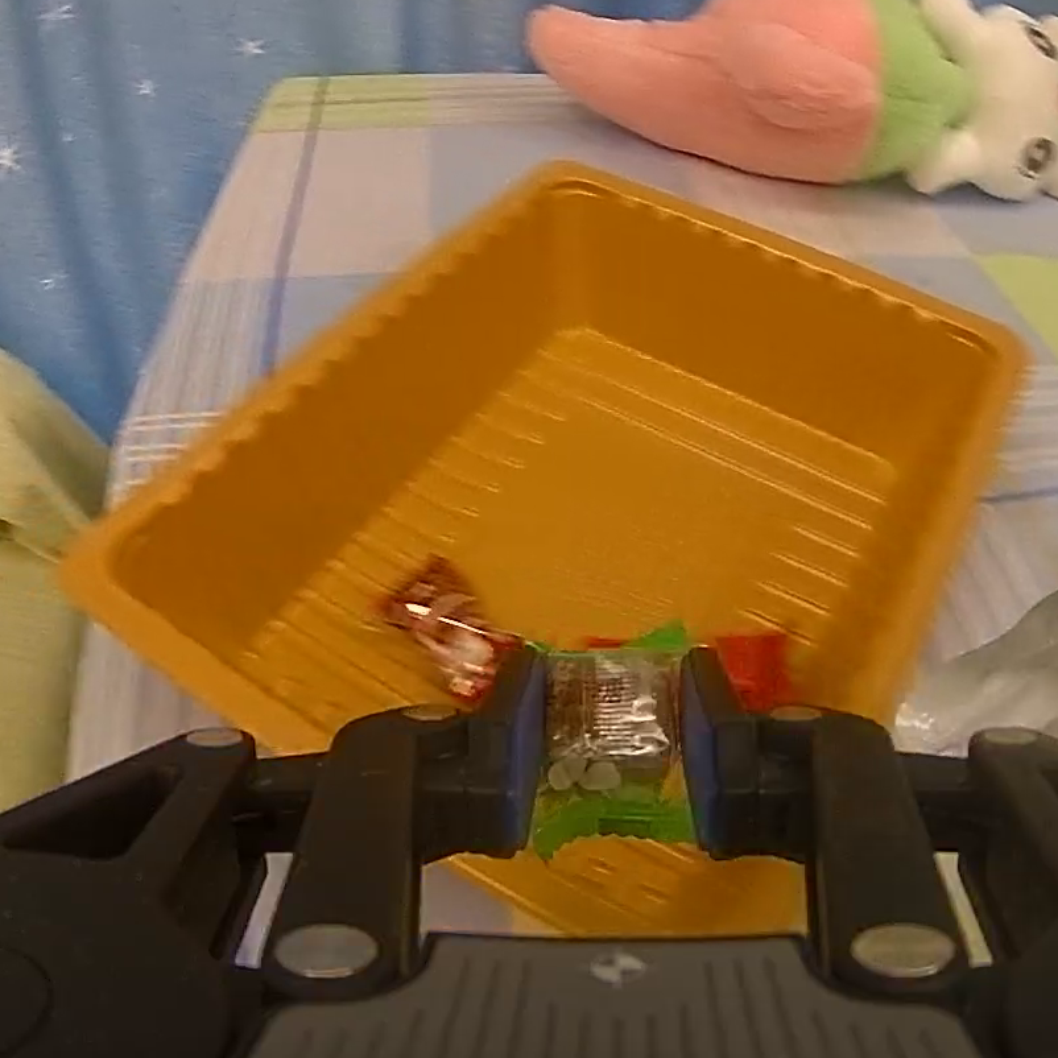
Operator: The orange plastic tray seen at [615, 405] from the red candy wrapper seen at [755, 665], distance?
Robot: Around 149 mm
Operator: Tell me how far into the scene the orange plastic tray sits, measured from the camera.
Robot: Around 398 mm
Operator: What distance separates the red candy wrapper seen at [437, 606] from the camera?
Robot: Around 302 mm
